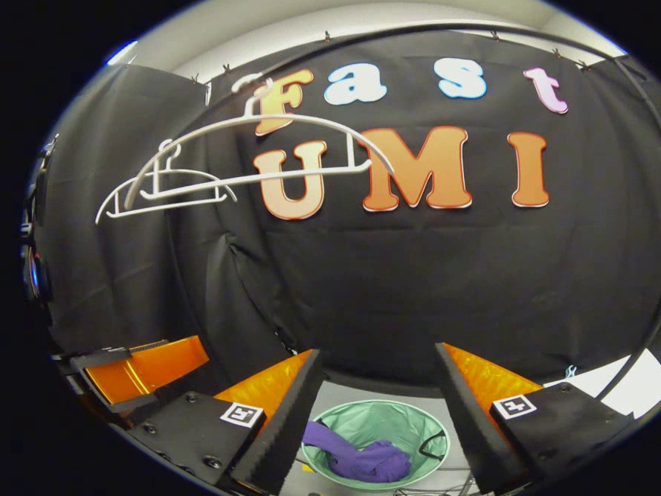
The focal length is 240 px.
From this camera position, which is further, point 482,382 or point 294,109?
point 294,109

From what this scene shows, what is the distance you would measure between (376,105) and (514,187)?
0.611 meters

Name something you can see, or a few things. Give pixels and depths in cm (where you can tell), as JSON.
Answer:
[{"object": "round green laundry hamper", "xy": [398, 419], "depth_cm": 49.4}, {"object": "purple garment", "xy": [360, 459]}, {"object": "pale panel", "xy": [628, 386]}]

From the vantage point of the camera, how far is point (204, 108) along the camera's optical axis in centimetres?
91.2

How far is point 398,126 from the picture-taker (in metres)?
0.725

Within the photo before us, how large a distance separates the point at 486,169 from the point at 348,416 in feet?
3.309

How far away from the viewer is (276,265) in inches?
42.69

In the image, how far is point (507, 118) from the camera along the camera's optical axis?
57.6 cm

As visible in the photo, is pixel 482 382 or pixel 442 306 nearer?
pixel 482 382

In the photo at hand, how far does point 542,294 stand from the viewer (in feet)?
2.194

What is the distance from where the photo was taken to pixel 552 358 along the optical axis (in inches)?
26.55

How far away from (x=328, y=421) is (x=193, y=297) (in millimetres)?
775

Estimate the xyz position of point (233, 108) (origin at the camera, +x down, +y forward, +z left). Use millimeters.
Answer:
(-735, 884, 494)

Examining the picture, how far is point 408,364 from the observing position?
3.037 ft

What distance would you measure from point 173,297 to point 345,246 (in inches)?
34.10

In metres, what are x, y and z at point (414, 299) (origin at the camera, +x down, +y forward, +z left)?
(0.224, 0.852, -0.316)

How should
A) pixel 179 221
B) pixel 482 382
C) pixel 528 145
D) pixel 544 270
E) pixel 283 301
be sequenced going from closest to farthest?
pixel 482 382 → pixel 528 145 → pixel 544 270 → pixel 179 221 → pixel 283 301

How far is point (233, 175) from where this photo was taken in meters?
0.982
